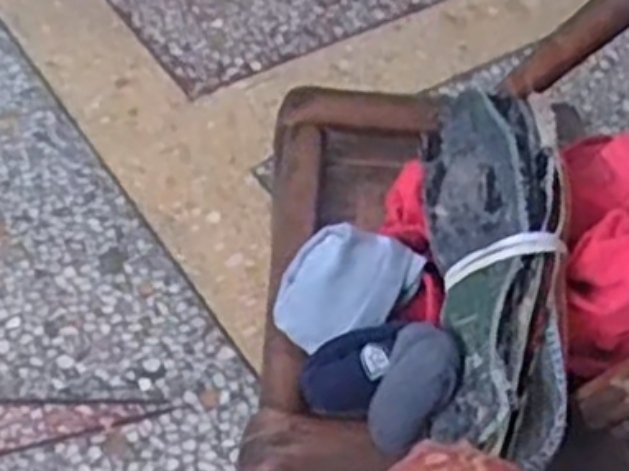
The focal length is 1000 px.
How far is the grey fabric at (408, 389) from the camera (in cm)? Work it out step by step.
Edge pixels: (438, 327), (387, 456)
Real span ≈ 8.7 cm
Span in the image = √((438 − 387)² + (456 − 327)²) = 139 px
Distance from the camera = focal length × real span / span in the image = 1000 × 8.7 / 139 = 62.6 cm
